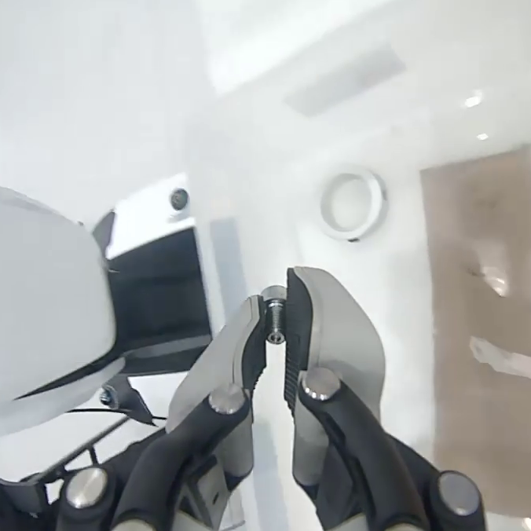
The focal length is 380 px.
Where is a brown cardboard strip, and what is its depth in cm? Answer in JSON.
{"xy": [477, 204], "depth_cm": 21.8}
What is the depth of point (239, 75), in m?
0.298
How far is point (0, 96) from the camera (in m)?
1.721
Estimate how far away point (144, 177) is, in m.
1.292
